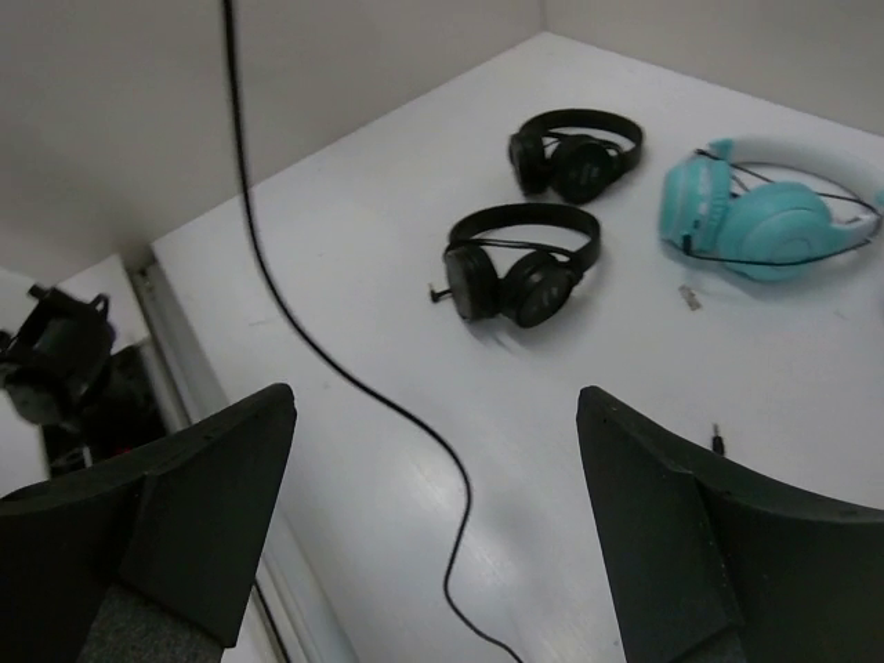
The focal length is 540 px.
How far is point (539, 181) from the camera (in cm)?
58.5
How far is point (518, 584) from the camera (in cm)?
35.7
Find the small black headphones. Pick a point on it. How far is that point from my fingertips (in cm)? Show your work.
Where the fingertips would meet: pixel (432, 397), depth: about 14.9 cm
Small black headphones: pixel (584, 165), depth: about 55.6 cm
Forward = object depth - fingertip depth = 55.6 - 14.9 = 40.7 cm
Right of the fingertips: about 14.0 cm
Down from the fingertips: about -18.6 cm
Total distance = sqrt(forward^2 + right^2 + down^2) = sqrt(40.7^2 + 14.0^2 + (-18.6)^2) = 46.9 cm
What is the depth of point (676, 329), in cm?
45.9
